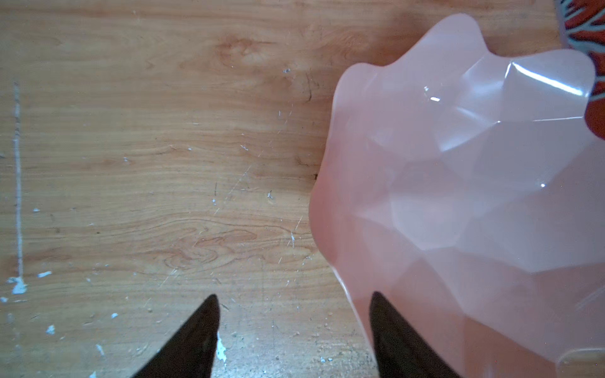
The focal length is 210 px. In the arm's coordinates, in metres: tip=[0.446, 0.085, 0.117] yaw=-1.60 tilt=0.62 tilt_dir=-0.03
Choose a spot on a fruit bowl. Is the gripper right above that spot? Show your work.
Fruit bowl: pixel (408, 147)
Where the gripper would land: (293, 258)
Gap right in the image: about 0.118 m
Gap up in the image: about 0.099 m
Image right, in the arm's axes = (cos(yaw), sin(yaw)) = (cos(-1.60), sin(-1.60)) = (-0.029, -1.000)
Image up, in the arm's axes = (-sin(yaw), cos(yaw)) = (1.000, -0.029)
Move = gap right * image right + gap up * image up = 0.118 * (-0.029, -1.000) + 0.099 * (1.000, -0.029) = (0.096, -0.121) m
Target = tip + move = (0.446, 0.085) + (0.096, -0.121) = (0.542, -0.036) m
Length of the move = sqrt(0.096^2 + (-0.121)^2) = 0.154 m
Lined up (within 0.02 m)? 0.154 >= 0.02, so no
